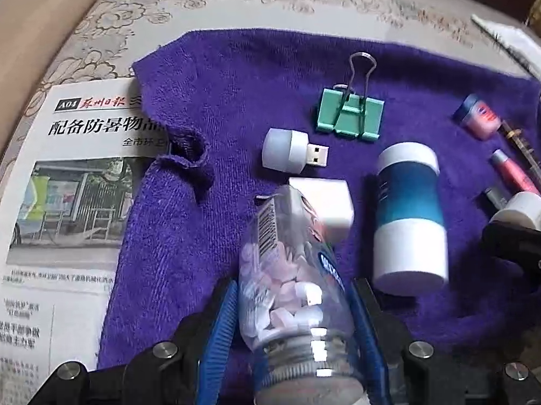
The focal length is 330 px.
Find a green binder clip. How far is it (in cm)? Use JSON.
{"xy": [349, 114], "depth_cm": 20.4}
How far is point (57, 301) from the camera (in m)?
0.129
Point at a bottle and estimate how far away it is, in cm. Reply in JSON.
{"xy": [292, 306], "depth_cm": 9.6}
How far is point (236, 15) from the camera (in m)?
0.285
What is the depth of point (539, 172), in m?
0.224
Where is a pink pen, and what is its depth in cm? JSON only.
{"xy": [511, 172], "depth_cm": 21.2}
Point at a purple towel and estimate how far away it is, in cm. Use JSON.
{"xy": [217, 87], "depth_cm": 20.3}
